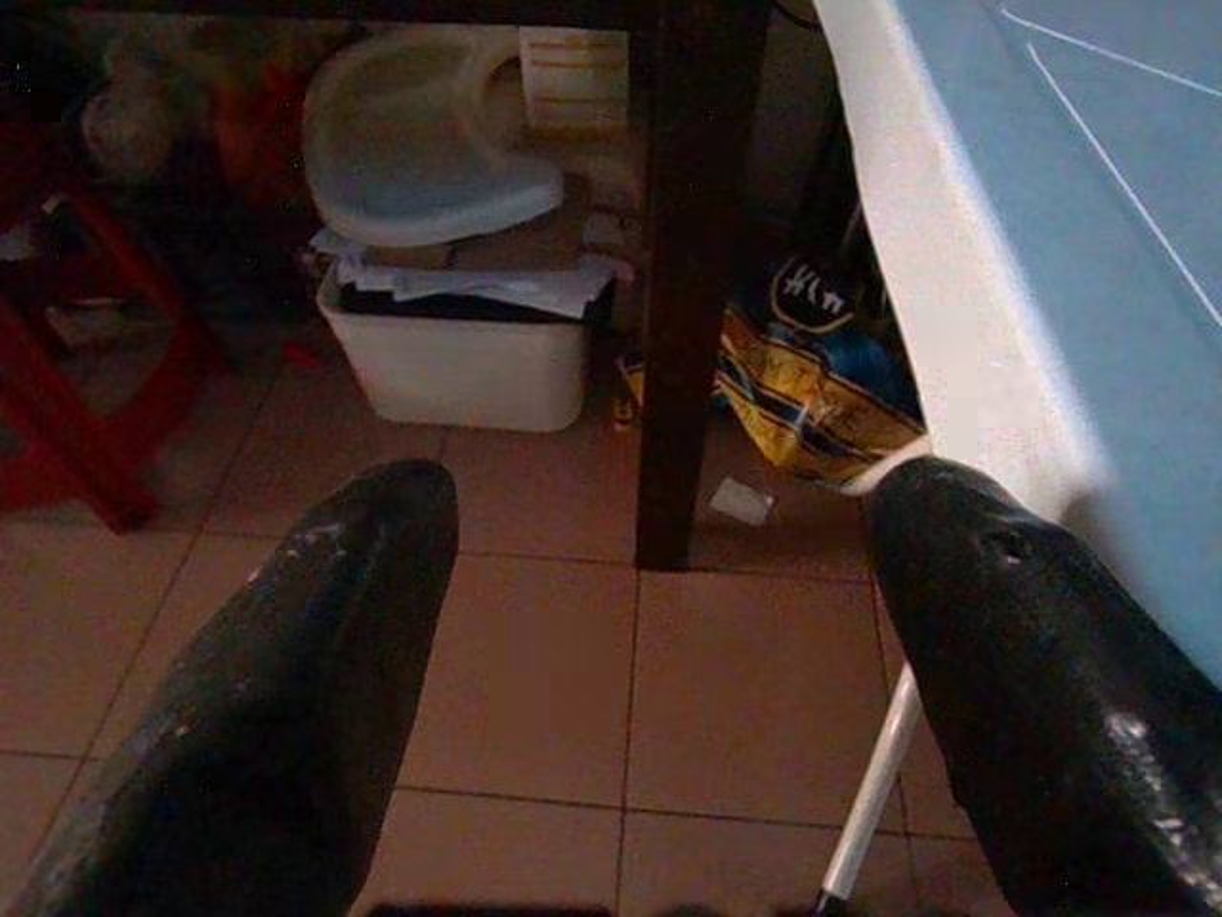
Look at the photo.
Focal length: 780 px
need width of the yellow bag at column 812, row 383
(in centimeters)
16.6 centimeters.
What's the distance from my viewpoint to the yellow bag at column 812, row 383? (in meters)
0.830 meters.
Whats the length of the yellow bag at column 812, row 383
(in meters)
0.241 meters.
